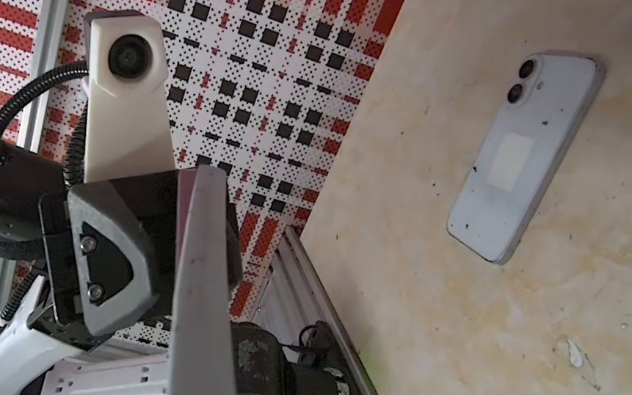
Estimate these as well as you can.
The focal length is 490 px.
Operator: Looking at this photo, what's the depth of the spot at pixel x=550, y=241?
(A) 63.7 cm (B) 39.0 cm (C) 170.7 cm (D) 104.3 cm
Robot: (B) 39.0 cm
Operator: Looking at this photo, what's the depth of the spot at pixel x=445, y=42?
(A) 56.2 cm (B) 81.8 cm
Robot: (A) 56.2 cm
Operator: Looking at this photo, what's the depth of the spot at pixel x=622, y=267?
(A) 34.2 cm (B) 50.4 cm (C) 74.2 cm (D) 109.3 cm
Robot: (A) 34.2 cm
Operator: Looking at this photo, what's the depth of the spot at pixel x=583, y=353?
(A) 20.5 cm (B) 34.7 cm
Robot: (B) 34.7 cm
Operator: Looking at this photo, what's the depth of the spot at pixel x=28, y=4?
(A) 57.4 cm (B) 94.5 cm
Robot: (A) 57.4 cm
Operator: Looking at this photo, what's the depth of the spot at pixel x=625, y=294?
(A) 52.1 cm (B) 33.7 cm
Robot: (B) 33.7 cm
Operator: i need the depth for the spot at pixel x=591, y=247
(A) 117.3 cm (B) 211.0 cm (C) 65.2 cm (D) 36.3 cm
Robot: (D) 36.3 cm
